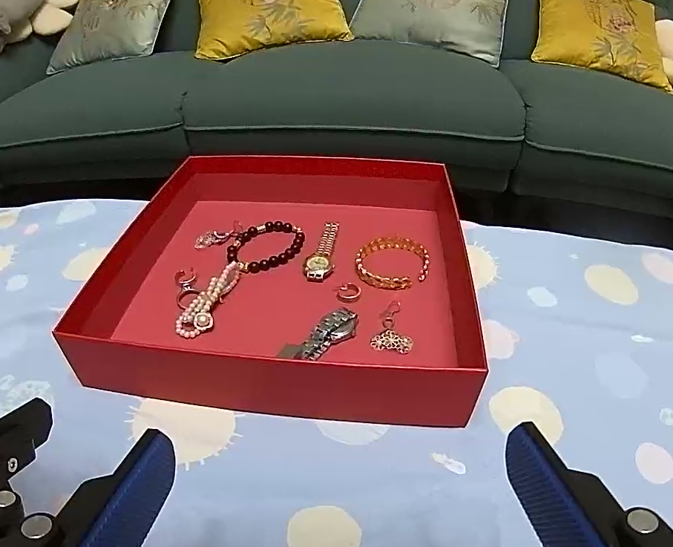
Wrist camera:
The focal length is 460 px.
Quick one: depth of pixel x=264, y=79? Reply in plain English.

It's 89.6 cm away.

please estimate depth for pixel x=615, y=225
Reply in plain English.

Roughly 98.1 cm.

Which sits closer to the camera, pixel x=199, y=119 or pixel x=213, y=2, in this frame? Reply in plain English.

Pixel x=199, y=119 is closer to the camera.

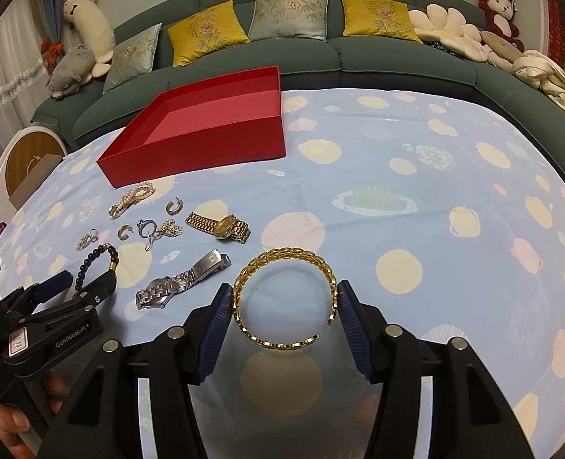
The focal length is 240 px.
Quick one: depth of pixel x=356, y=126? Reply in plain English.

It's 26.8 cm away.

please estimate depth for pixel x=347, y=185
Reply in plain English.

Roughly 20.4 cm.

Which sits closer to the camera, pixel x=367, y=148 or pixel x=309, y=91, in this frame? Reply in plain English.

Pixel x=367, y=148 is closer to the camera.

